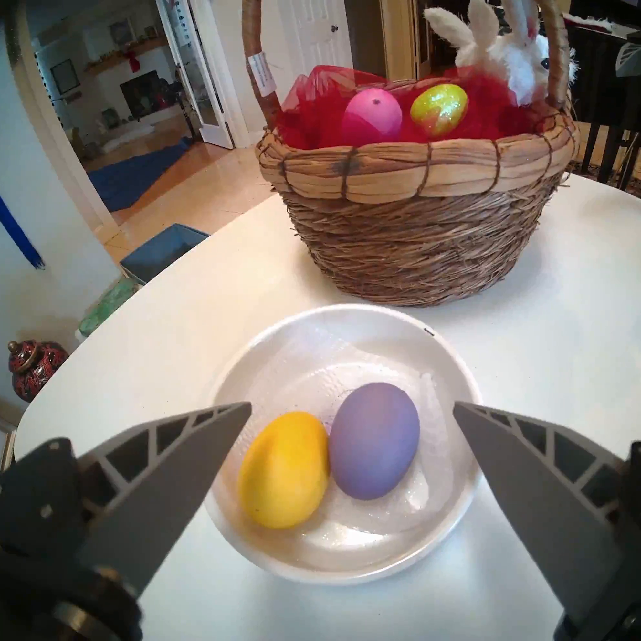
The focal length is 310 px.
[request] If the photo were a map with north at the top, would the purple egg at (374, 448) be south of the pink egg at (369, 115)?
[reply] yes
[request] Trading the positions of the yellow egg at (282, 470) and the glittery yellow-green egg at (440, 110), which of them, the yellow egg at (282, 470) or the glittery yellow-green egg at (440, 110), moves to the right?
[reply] the yellow egg
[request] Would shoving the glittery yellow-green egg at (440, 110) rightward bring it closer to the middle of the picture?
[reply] no
